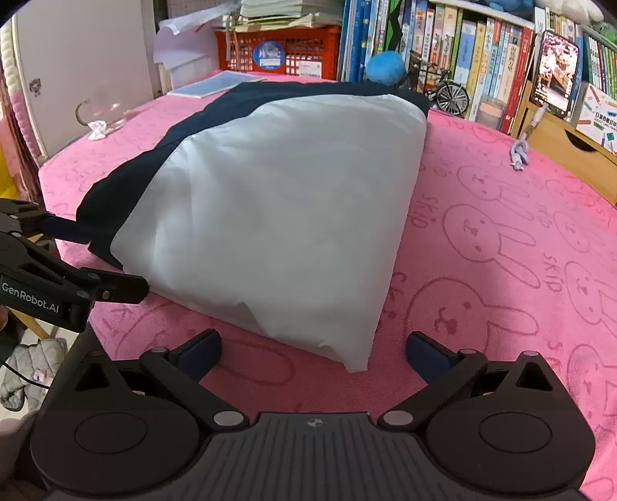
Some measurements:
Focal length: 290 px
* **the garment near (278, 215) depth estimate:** 0.165 metres
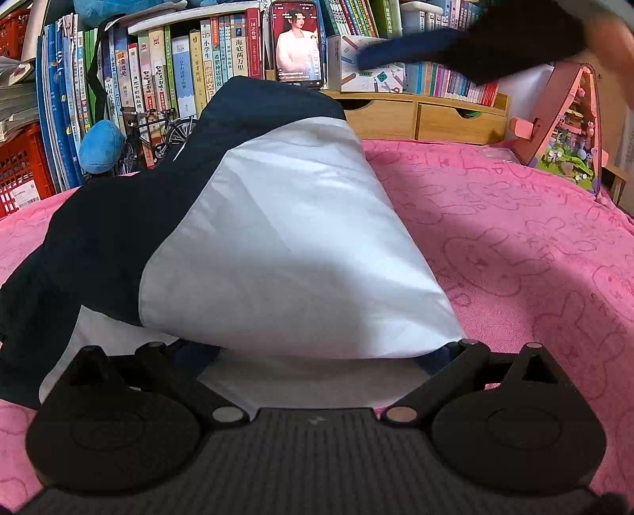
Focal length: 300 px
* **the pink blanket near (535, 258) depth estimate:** 0.215 metres
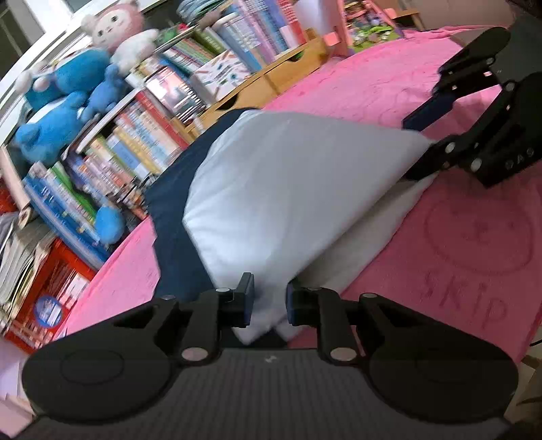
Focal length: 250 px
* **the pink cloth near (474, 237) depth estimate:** 0.112 metres
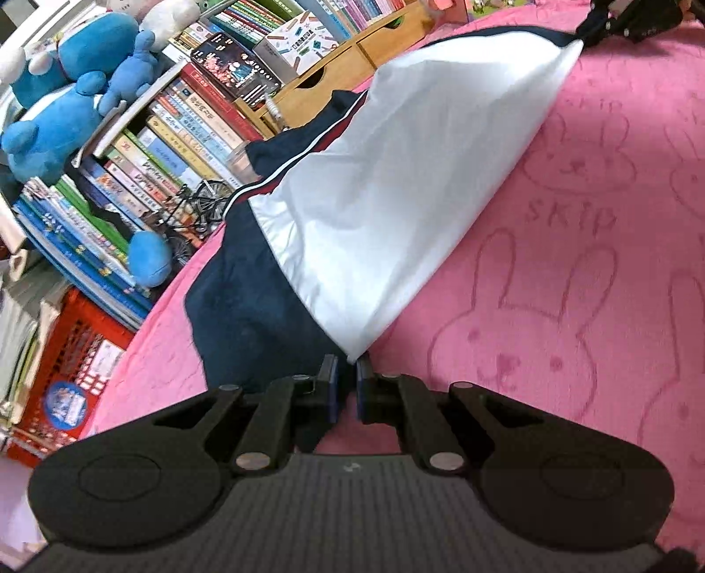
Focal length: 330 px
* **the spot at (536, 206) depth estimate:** 0.160 metres
